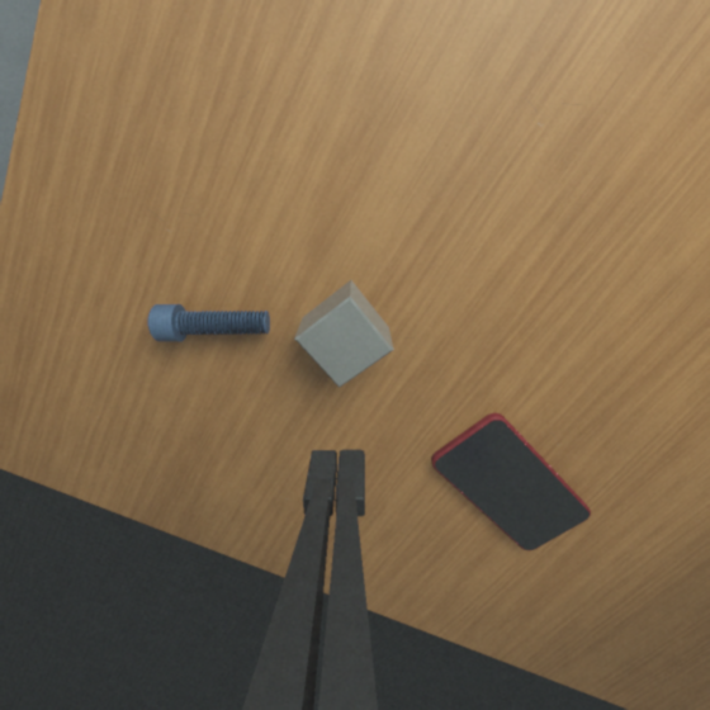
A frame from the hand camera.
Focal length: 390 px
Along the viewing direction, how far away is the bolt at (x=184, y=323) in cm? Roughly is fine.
25

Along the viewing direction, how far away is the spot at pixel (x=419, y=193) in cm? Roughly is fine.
24

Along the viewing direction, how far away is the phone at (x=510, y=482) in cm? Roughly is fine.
32

